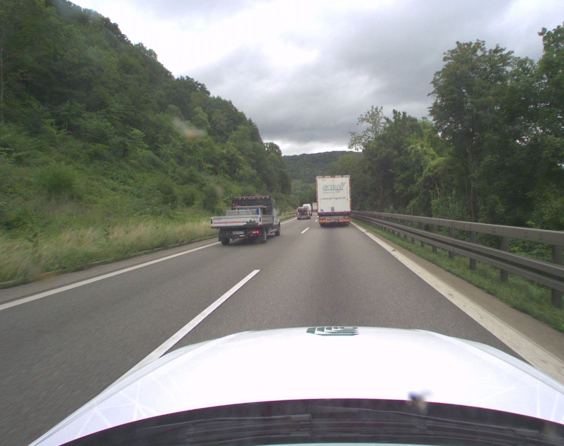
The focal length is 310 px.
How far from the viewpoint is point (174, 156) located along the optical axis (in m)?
83.9

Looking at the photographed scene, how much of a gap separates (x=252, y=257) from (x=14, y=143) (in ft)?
136

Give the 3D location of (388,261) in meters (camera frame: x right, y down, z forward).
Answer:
(3.08, 1.07, 8.67)

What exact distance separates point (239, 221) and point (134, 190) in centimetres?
4022

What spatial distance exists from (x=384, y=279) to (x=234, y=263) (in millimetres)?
4626

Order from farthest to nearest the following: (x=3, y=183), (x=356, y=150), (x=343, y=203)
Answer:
(x=356, y=150), (x=343, y=203), (x=3, y=183)

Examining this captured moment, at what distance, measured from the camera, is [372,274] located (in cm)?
707

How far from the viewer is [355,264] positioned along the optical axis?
8319 mm

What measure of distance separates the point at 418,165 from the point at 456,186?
26.9 feet

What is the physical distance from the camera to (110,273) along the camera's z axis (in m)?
8.85

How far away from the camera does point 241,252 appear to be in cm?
1200

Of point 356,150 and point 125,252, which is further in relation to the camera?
point 356,150

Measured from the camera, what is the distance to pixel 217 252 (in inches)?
485

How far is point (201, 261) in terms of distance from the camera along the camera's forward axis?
10340 mm

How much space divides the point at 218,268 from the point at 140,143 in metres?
63.5

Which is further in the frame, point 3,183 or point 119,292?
point 3,183

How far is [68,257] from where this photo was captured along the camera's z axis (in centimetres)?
946

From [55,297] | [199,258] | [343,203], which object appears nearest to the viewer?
[55,297]

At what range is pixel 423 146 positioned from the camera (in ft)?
92.2

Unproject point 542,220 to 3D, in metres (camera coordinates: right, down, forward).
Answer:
(10.93, -0.09, 11.72)

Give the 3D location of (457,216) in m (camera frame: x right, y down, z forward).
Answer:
(9.96, -0.35, 16.46)

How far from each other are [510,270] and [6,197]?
16020 mm

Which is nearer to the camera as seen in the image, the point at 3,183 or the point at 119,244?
the point at 119,244
